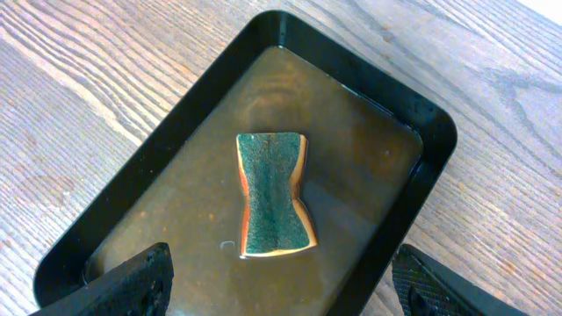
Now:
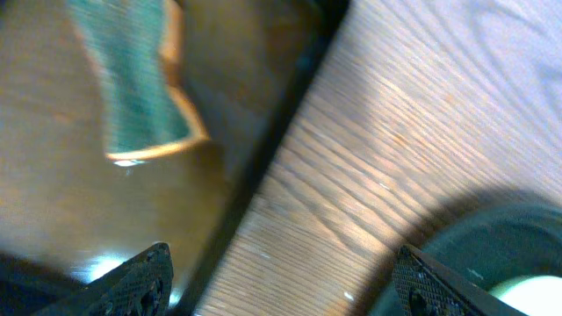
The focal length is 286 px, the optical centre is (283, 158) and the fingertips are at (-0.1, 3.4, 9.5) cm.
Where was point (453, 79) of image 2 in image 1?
out of view
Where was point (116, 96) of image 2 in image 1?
[255, 207]
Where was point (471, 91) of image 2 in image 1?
out of view
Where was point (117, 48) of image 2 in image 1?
[261, 171]
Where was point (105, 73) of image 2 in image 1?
[251, 189]
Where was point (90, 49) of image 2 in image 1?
[243, 171]
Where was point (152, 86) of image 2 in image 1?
[281, 200]
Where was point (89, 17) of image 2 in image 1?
[247, 149]
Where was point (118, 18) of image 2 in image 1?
[266, 150]
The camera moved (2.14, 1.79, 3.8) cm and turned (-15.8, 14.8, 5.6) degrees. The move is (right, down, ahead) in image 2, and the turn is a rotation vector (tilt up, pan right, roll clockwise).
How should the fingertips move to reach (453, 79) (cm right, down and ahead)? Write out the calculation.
In image 1: out of view, so can't triangulate
Depth by eye: about 26.3 cm
Right of the camera: about 15.8 cm
Down from the camera: about -7.4 cm
Offset = (right, down, depth) - fingertips = (15.8, -7.4, 26.3) - (-0.1, 3.4, 9.5) = (15.9, -10.8, 16.8) cm
Between the fingers? no
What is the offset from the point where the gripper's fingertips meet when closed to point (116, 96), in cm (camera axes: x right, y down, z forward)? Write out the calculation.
In image 1: (255, 207)
Lens distortion: small
With the camera's turn undone = (255, 207) rotated by (15.8, -14.8, -5.6) degrees = (178, 134)
Disparity in x = 178 - 116 = 62 px
Pixels from centre = 178 - 283 = -105 px
Depth = (focal length * move right - pixels from centre * move ahead) / disparity = (286 * 2.14 - (-105) * 3.8) / 62 = (612.04 - (-399)) / 62 = 1011.04 / 62 = 16.3 cm
Right of the camera = (x - centre x) * depth / focal length = (116 - 283) * 16.3 / 286 = -9.5 cm
Down from the camera = (y - centre y) * depth / focal length = (96 - 158) * 16.3 / 286 = -3.5 cm
Offset = (right, down, depth) - fingertips = (-9.5, -3.5, 16.3) - (-0.1, 3.4, 9.5) = (-9.4, -6.9, 6.8) cm
Between the fingers? no
